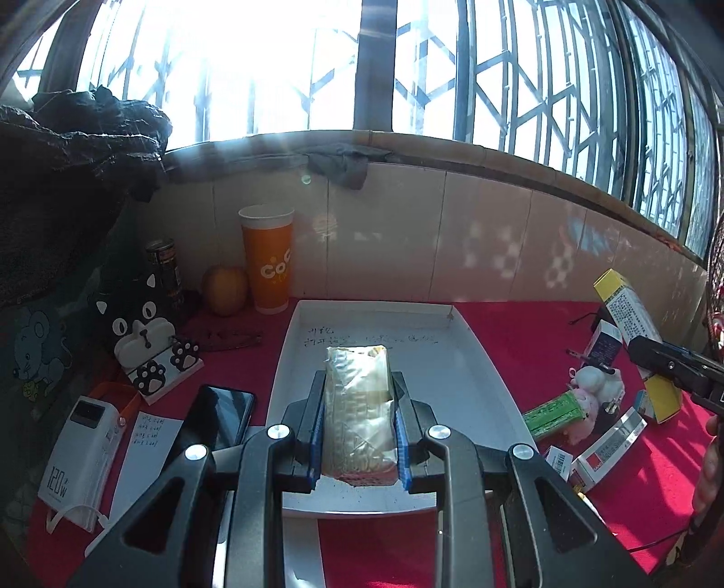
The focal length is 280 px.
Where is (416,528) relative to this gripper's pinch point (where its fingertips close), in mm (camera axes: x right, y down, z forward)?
(50, 155, 48)

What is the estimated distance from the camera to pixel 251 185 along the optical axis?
1.313 ft

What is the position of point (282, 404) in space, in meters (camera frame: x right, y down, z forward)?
(-0.082, 0.105, 0.280)

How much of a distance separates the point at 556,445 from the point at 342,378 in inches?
12.31

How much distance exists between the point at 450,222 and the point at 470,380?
278mm

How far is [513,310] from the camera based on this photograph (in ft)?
1.719

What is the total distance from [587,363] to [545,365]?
0.086 metres

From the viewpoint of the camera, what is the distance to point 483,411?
11.66 inches

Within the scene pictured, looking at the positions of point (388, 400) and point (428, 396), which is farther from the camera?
point (428, 396)

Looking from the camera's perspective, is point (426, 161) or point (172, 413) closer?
point (172, 413)

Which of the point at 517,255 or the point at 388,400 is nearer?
the point at 388,400

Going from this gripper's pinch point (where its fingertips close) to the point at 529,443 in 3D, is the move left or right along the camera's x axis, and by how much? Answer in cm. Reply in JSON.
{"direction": "right", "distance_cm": 16.9}

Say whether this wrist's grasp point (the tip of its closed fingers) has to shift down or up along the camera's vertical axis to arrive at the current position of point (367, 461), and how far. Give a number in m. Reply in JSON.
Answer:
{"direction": "down", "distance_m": 0.017}

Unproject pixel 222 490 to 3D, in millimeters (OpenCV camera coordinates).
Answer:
(-40, 54, 61)

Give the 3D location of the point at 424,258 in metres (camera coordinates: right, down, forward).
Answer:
(0.121, -0.088, 0.496)

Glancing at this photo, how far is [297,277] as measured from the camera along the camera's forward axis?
1.608 ft

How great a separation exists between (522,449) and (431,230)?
0.450 meters

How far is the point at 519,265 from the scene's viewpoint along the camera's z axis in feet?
1.705

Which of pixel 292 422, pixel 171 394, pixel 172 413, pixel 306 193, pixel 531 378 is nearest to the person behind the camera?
pixel 292 422

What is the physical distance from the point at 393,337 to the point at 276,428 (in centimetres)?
35.0

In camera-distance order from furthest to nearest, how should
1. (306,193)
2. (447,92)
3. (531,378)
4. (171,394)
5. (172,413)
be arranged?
(447,92), (306,193), (531,378), (171,394), (172,413)

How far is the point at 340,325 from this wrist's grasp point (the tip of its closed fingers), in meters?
0.306

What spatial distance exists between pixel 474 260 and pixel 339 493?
18.19 inches

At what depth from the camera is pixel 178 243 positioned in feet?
1.398

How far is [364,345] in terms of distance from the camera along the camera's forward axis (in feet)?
1.315

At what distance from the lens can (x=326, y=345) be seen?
39.3 cm

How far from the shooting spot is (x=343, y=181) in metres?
0.397
